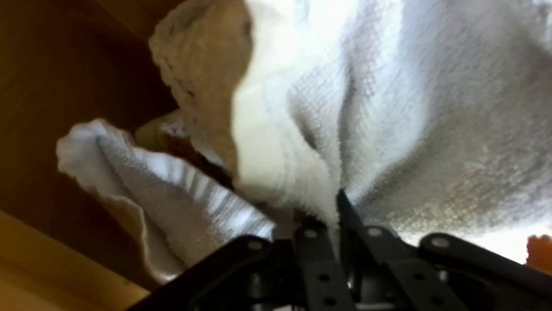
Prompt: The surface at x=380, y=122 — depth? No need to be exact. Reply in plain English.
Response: The surface at x=380, y=122 lies at roughly 142 mm from the camera.

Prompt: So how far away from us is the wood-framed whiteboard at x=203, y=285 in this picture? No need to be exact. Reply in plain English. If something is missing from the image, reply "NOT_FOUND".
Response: NOT_FOUND

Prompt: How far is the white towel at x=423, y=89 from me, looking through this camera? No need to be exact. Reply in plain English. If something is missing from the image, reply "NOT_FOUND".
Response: The range from the camera to the white towel at x=423, y=89 is 142 mm.

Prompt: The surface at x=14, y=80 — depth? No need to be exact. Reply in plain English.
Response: The depth at the surface at x=14, y=80 is 244 mm.

